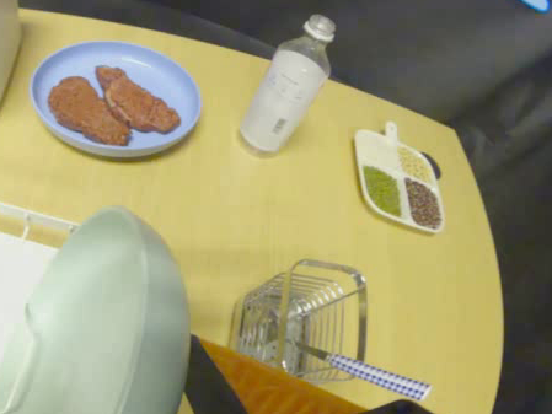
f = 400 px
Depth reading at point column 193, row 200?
Approximately 0.42 meters
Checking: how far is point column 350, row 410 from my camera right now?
Approximately 0.10 meters
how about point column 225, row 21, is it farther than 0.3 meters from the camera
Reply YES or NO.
YES
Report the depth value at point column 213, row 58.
Approximately 0.59 meters
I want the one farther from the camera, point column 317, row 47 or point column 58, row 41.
Point column 58, row 41
